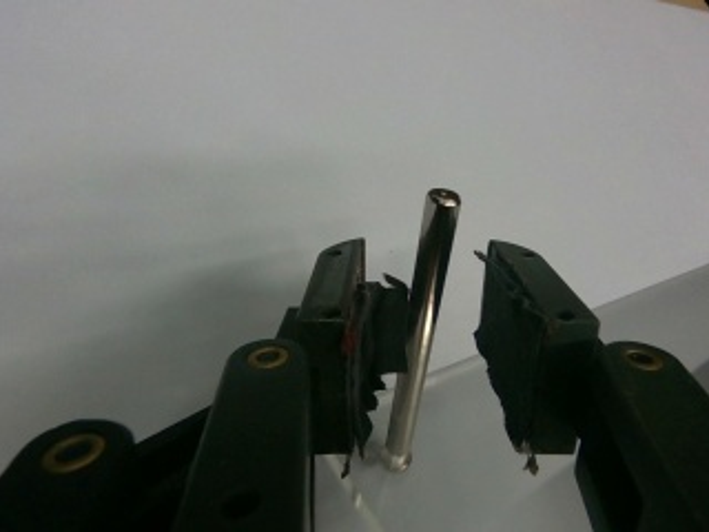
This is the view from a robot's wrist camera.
Question: What depth would a depth sensor at the camera report for the upright pin at (422, 333), in cm? Format: JSON
Answer: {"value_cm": 9}

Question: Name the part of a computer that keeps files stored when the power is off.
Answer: The storage drive, such as an SSD.

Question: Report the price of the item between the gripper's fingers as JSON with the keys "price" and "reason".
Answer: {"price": null, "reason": "The photo doesn't show what it costs."}

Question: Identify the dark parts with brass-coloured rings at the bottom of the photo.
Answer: They are the jointed links of the gripper's fingers.

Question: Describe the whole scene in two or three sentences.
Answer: A dark gripper with two open fingers reaches in from the bottom of the view, its finger pads covered in ragged, torn black material. A shiny metal rod stands between the fingers, leaning slightly. The background is a plain, pale grey-white surface.

Question: So is the spot at pixel (621, 244) further from the camera than 11 centimeters, would you say? Format: JSON
Answer: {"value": true}

Question: From the camera, how far is the spot at pixel (304, 260), in cm? Format: JSON
Answer: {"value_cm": 14}

